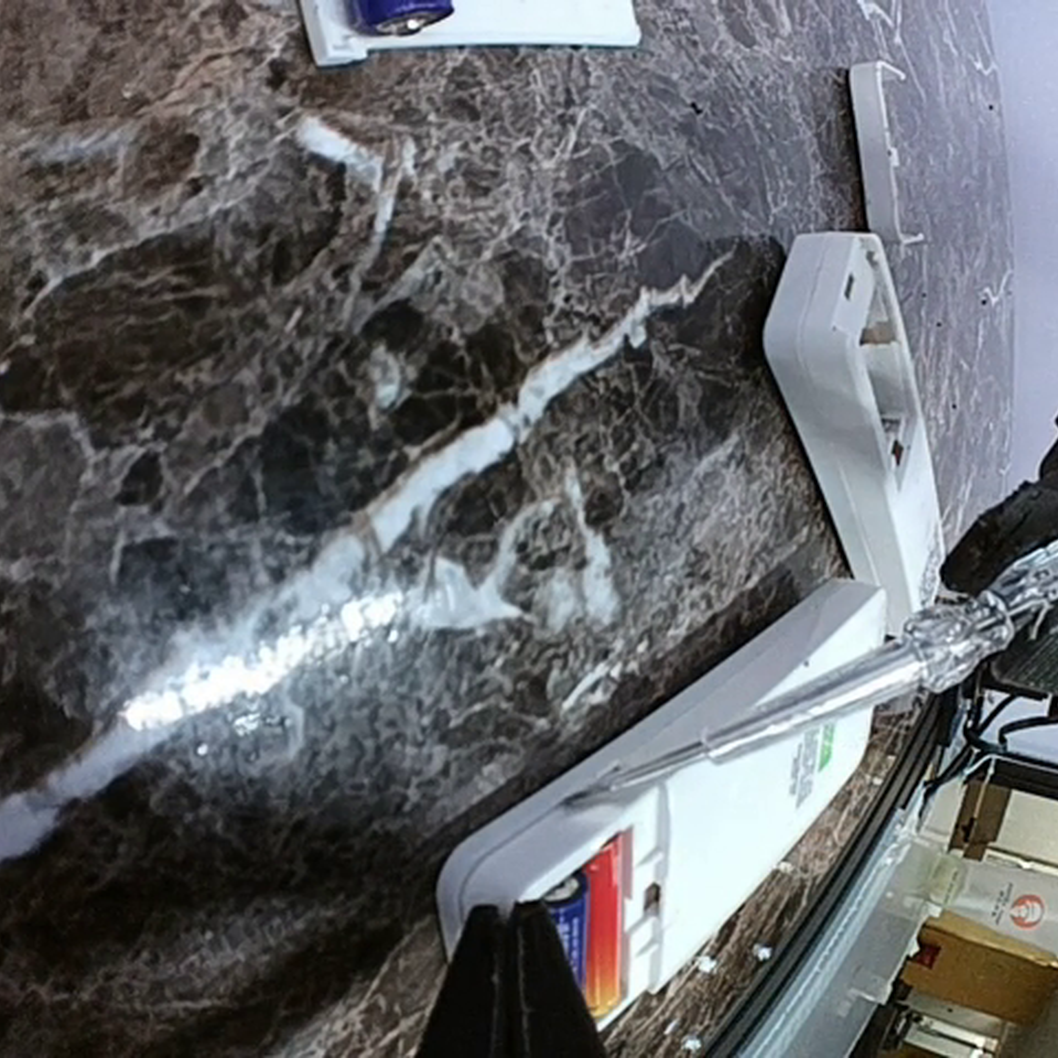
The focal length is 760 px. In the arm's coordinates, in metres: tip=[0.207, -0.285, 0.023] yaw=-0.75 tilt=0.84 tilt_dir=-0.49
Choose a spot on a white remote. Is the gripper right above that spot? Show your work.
White remote: pixel (754, 794)
Where the gripper would land: (445, 893)
Error right in the picture ~ 0.063 m
Error up in the picture ~ -0.007 m (as if seen from straight overhead; perspective puts the point's pixel above the landing spot)
Picture right, in the arm's axes = (cos(yaw), sin(yaw)) = (cos(-0.75), sin(-0.75)) = (0.732, -0.682)
Picture up, in the arm's axes = (-sin(yaw), cos(yaw)) = (0.682, 0.732)
Move = error right * picture right + error up * picture up = 0.063 * (0.732, -0.682) + (-0.007) * (0.682, 0.732) = (0.041, -0.048) m
Goal = tip + move = (0.207, -0.285) + (0.041, -0.048) = (0.248, -0.333) m
Distance to move = sqrt(0.041**2 + (-0.048)**2) = 0.063 m
Lined up (within 0.02 m)? 0.063 >= 0.02, so no
